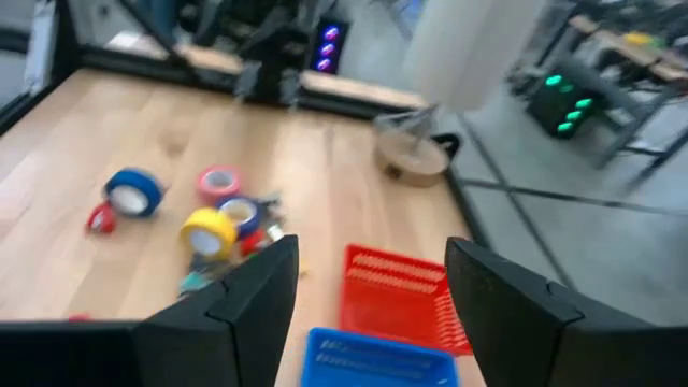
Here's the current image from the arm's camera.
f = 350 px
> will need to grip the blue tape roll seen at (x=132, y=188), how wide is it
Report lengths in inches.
2.4 inches
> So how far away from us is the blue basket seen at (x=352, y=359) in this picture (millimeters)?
367 millimeters
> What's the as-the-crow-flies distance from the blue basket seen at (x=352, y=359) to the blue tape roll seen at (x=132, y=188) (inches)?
12.6 inches
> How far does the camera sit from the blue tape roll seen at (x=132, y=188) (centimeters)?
41.1 centimeters
